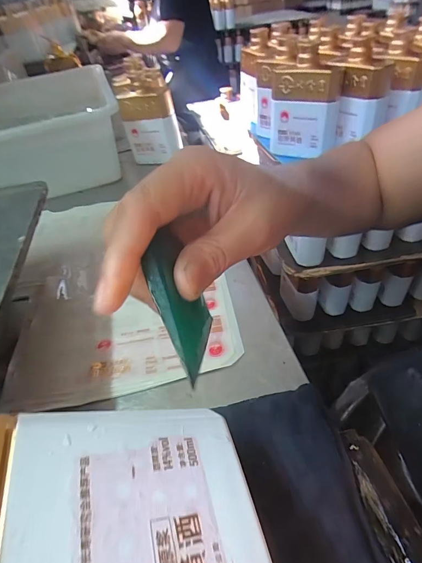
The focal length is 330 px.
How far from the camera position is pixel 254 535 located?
125 mm

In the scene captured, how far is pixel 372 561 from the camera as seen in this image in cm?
15.5

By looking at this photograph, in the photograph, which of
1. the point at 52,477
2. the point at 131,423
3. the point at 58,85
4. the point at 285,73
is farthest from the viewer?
the point at 58,85

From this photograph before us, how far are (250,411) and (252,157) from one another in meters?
1.07

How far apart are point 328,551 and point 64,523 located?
0.12 metres

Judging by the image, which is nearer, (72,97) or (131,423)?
(131,423)

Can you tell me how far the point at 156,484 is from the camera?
0.13m

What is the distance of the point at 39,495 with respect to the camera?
0.355 ft

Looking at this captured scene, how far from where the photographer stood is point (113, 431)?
0.440 ft

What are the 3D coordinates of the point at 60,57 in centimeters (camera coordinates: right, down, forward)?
(-50.3, -74.9, 113.9)

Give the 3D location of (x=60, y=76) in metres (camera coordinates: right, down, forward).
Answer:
(-0.420, -0.570, 0.948)

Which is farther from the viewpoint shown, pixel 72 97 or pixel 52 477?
pixel 72 97

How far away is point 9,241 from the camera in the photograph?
0.35 meters

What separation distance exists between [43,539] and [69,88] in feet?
3.64

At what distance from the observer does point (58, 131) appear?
0.61 metres

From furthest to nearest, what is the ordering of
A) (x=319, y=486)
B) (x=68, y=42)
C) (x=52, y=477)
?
(x=68, y=42)
(x=319, y=486)
(x=52, y=477)

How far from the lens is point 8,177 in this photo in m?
0.64

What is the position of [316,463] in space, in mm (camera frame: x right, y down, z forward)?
(58, 100, 181)

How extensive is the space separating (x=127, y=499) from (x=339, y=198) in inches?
10.48

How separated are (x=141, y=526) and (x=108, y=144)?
2.232 feet

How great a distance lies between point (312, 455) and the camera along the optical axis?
18.3cm

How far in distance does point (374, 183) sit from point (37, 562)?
326 mm

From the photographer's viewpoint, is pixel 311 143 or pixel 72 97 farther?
pixel 72 97
